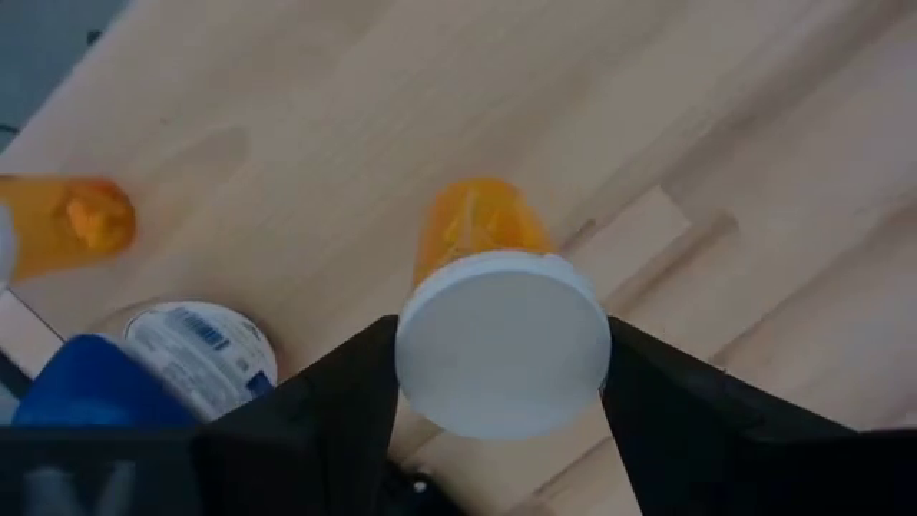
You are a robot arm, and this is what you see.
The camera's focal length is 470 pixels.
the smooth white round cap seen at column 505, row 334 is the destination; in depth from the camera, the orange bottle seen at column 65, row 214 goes closer
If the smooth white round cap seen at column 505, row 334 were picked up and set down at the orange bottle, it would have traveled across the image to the left.
